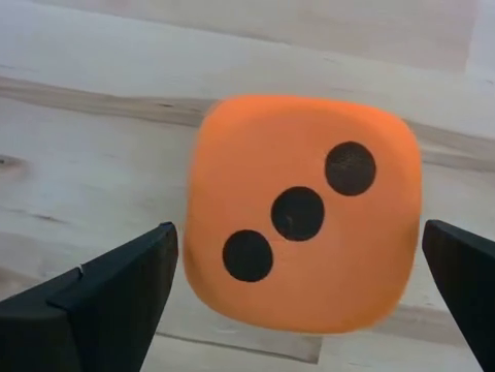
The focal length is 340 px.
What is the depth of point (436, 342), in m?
0.191
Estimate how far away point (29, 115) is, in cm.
19.1
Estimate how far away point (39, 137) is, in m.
0.191
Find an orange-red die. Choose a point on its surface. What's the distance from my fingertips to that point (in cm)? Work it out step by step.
Where the fingertips would meet: pixel (311, 241), depth ≈ 10.9 cm
Orange-red die: pixel (300, 211), depth ≈ 10.9 cm
Ahead = object depth − fingertip depth = 10.9 − 10.9 = 0.0 cm
Right of the fingertips ≈ -0.3 cm
Down from the fingertips ≈ -1.0 cm
Straight-line distance = √(ahead² + right² + down²) = √(0.0² + (-0.3)² + (-1.0)²) = 1.0 cm
